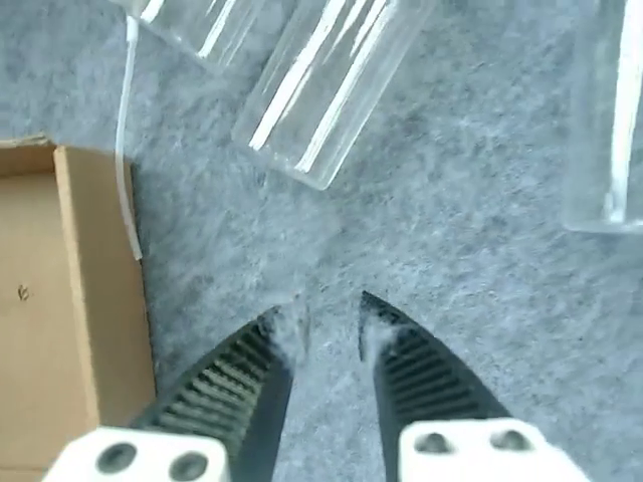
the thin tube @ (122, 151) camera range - 20.6 centimeters.
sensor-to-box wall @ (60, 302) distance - 21.9 centimeters.
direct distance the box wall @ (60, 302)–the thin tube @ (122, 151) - 7.9 centimeters.
